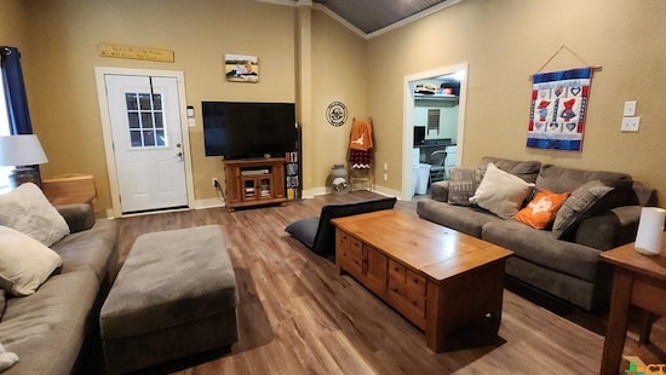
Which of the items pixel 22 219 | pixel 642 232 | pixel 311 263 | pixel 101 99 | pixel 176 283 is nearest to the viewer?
pixel 642 232

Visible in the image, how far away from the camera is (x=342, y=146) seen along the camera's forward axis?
5816 millimetres

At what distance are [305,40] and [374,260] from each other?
4052 millimetres

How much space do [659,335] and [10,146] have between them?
5.00m

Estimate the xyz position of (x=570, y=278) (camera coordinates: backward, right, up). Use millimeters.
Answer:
(-2146, 1607, -613)

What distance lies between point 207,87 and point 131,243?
240 cm

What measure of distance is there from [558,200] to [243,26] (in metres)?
4.57

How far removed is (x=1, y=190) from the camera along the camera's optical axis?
3.02m

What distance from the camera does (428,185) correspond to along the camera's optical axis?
5.77m

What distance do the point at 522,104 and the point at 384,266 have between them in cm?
251

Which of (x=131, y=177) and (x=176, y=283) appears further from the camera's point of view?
(x=131, y=177)

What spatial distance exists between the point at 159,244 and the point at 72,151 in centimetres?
294

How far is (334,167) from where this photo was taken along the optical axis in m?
5.68

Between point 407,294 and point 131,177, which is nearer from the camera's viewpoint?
point 407,294

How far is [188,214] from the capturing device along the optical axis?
4518mm

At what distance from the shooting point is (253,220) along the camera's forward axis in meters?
4.23

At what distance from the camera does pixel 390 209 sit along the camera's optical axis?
2.99 metres

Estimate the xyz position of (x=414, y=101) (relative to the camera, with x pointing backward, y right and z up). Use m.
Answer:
(-5.20, 1.37, 1.45)

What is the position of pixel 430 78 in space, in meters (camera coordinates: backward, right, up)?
(-4.48, 1.41, 1.59)

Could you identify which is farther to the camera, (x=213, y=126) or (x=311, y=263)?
(x=213, y=126)

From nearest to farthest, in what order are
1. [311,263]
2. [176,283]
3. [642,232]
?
[642,232]
[176,283]
[311,263]

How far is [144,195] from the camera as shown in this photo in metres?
4.49

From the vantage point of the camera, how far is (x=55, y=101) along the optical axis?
3.88 m
